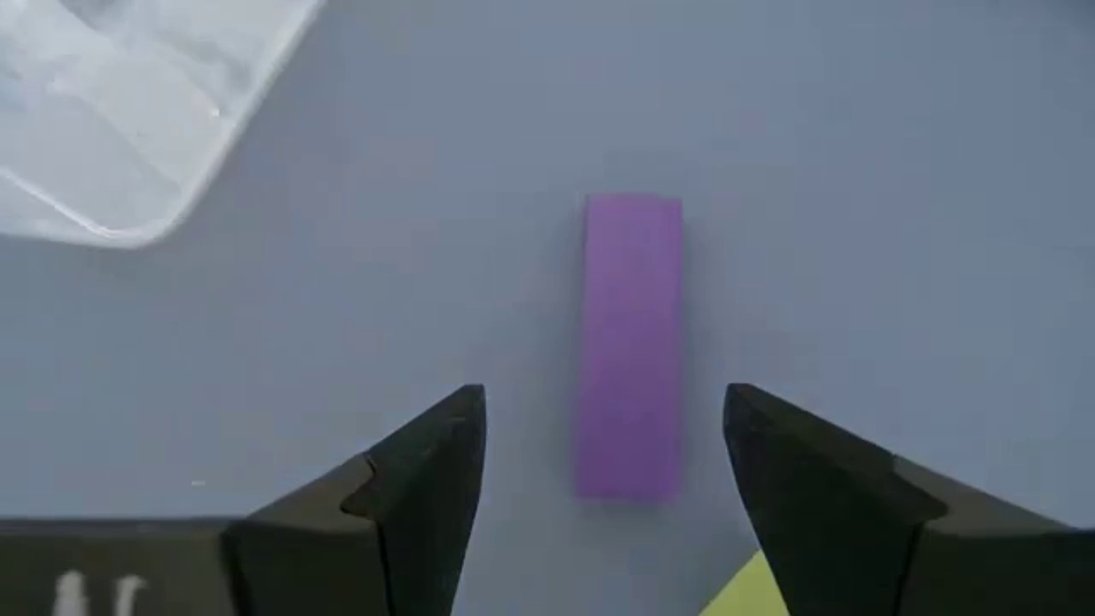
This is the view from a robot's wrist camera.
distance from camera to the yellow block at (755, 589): 138 millimeters.
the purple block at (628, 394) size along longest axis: 74 millimeters.
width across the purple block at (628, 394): 23 millimeters.
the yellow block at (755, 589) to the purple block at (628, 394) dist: 60 millimeters.
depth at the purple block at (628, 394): 133 millimeters.
